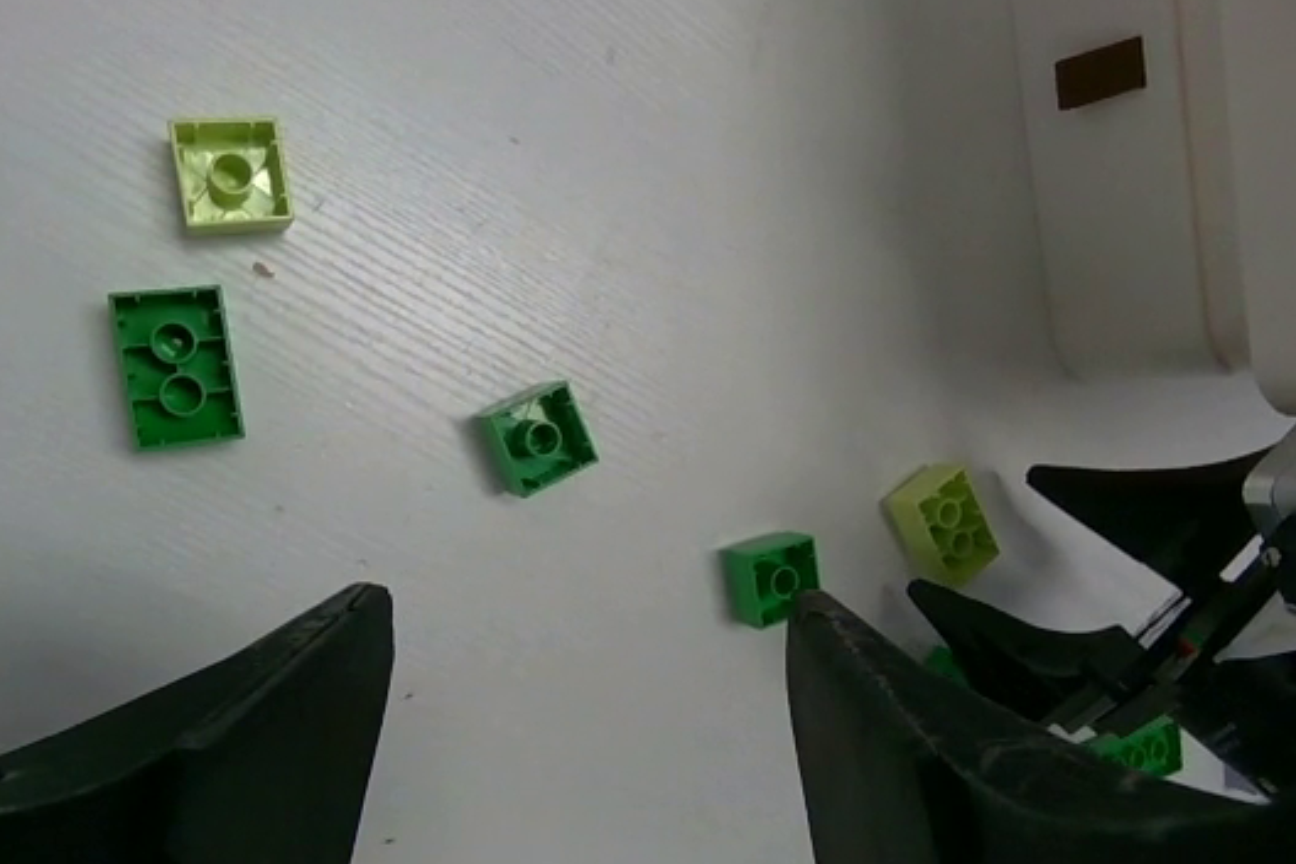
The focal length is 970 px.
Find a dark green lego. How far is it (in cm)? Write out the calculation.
Location: (173, 332)
Endpoints: (163, 291), (189, 446)
Apparent size = sqrt((189 - 163)**2 + (446 - 291)**2) = 157 px
Physical size ~ 4.8 cm
Distance from the camera = focal length * physical size / apparent size = 970 * 4.8 / 157 = 29.7 cm
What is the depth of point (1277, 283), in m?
0.290
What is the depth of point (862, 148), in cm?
41.2
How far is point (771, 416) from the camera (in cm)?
40.5
